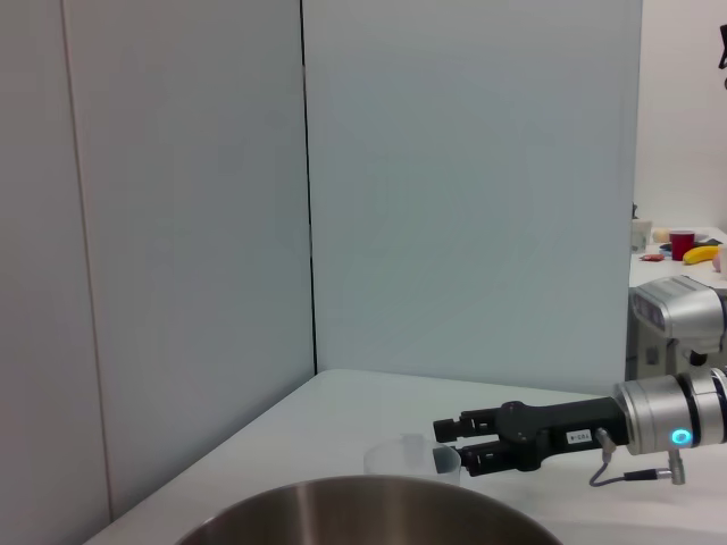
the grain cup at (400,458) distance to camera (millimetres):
530
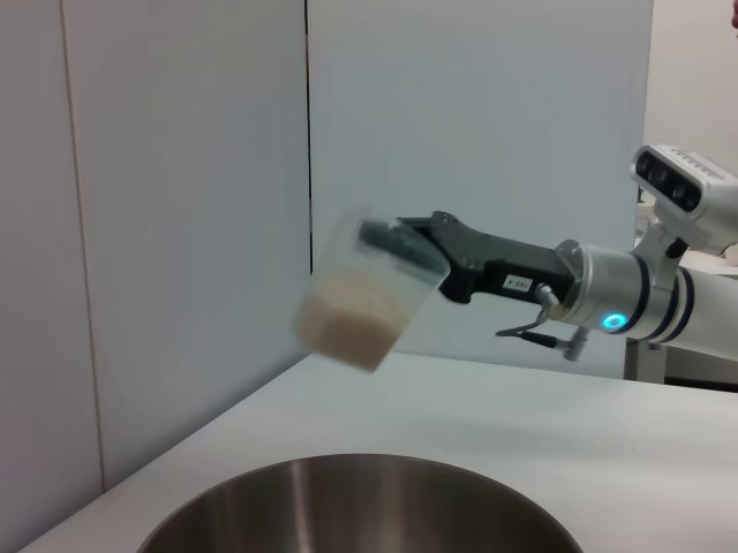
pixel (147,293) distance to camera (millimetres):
624
